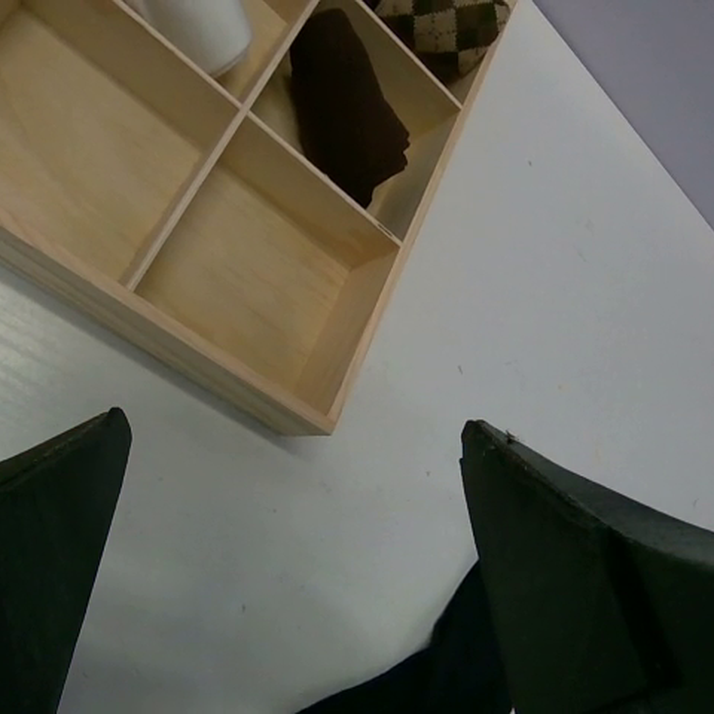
Operator: In pixel coordinates, is x of the white roll at pixel (200, 23) minus x of the dark brown roll at pixel (348, 104) positive or negative?
Robot: negative
Operator: If the dark brown roll at pixel (348, 104) were turned to face the white roll at pixel (200, 23), would it be facing to the left or right in the photo?
Robot: left
